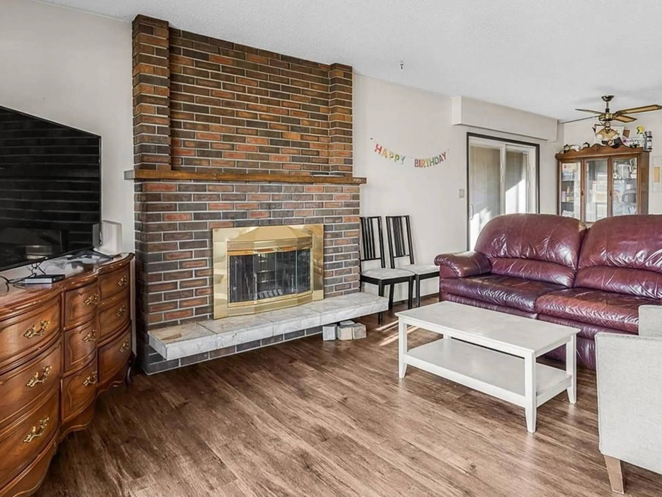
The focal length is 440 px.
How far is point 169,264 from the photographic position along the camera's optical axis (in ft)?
10.7

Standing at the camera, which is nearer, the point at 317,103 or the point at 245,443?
the point at 245,443

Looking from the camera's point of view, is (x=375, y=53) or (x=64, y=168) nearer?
(x=64, y=168)

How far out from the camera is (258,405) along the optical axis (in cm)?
259

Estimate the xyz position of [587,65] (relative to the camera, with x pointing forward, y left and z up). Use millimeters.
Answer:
(3724, -2373, 1693)

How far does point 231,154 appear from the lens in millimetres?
3601

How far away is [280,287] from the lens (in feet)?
12.4

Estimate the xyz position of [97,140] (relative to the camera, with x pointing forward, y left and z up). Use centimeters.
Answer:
(272, 134, 64)

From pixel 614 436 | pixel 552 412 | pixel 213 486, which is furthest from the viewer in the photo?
pixel 552 412

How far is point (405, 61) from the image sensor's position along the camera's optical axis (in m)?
3.85

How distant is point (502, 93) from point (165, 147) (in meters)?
3.76

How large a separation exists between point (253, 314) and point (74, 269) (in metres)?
1.54

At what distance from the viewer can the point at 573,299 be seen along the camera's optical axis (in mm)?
2841

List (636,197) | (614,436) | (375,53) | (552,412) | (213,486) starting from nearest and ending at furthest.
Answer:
(614,436), (213,486), (552,412), (375,53), (636,197)

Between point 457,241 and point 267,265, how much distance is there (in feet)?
8.97

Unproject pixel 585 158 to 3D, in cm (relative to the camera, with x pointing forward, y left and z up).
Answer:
(594, -372, 132)

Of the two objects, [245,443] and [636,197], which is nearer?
[245,443]

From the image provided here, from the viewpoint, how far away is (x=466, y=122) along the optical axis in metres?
5.14

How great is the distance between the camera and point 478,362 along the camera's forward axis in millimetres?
2577

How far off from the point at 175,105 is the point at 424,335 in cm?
260

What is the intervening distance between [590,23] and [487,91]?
6.54 ft

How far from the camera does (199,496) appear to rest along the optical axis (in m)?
1.81

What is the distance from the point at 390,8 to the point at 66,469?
3.01m
